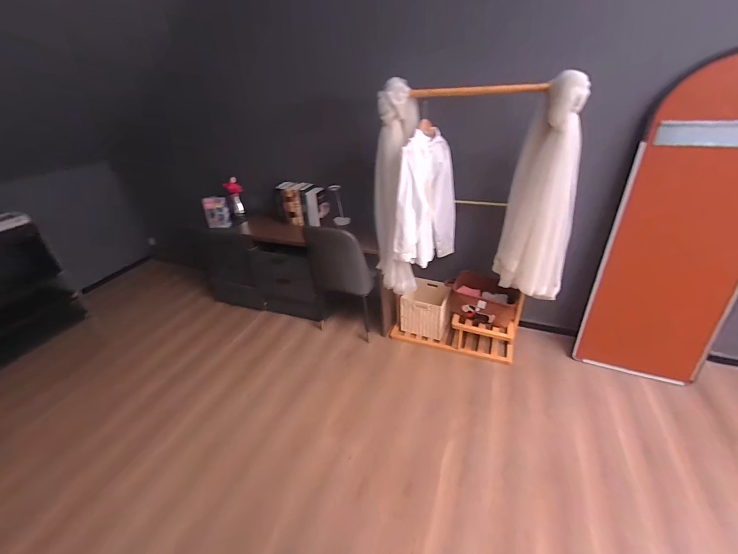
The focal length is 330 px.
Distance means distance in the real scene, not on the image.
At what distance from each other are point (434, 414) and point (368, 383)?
0.43 meters

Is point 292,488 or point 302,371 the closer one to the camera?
point 292,488

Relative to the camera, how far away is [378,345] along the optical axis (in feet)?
7.17

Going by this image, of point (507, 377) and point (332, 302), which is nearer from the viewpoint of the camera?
point (507, 377)

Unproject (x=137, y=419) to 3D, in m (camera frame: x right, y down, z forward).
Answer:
(-1.306, 0.802, 1.838)

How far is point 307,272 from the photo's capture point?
229.2 centimetres

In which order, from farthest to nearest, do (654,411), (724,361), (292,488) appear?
(724,361) > (654,411) > (292,488)

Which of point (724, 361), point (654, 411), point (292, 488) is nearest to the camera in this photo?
point (292, 488)

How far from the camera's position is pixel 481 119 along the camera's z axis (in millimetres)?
1666

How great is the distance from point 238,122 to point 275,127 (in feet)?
0.93

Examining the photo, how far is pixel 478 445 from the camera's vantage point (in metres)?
1.56

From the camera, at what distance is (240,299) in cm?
256.7

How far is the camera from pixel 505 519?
1.34m

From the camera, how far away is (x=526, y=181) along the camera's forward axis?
1.59 m

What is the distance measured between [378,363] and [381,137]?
1.32 metres

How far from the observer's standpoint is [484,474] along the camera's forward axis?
146.5 centimetres

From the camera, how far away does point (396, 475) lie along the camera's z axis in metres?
1.54

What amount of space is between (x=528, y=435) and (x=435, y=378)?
1.740 feet

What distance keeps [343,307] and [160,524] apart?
143.4 cm

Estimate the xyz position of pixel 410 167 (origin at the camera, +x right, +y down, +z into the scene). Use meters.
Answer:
(0.212, -0.555, 1.656)

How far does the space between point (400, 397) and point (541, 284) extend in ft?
3.20

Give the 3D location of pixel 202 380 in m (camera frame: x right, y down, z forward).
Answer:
(-1.063, 0.658, 2.074)

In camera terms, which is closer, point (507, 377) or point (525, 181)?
point (525, 181)
